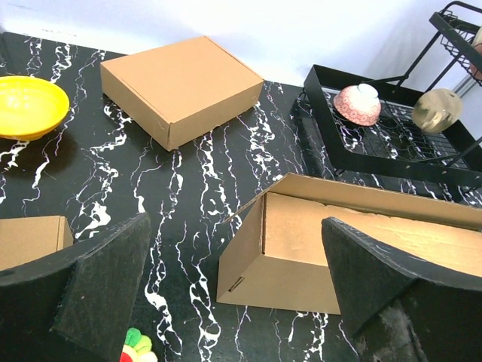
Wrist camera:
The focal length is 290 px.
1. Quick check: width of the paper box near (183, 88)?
27.8 centimeters
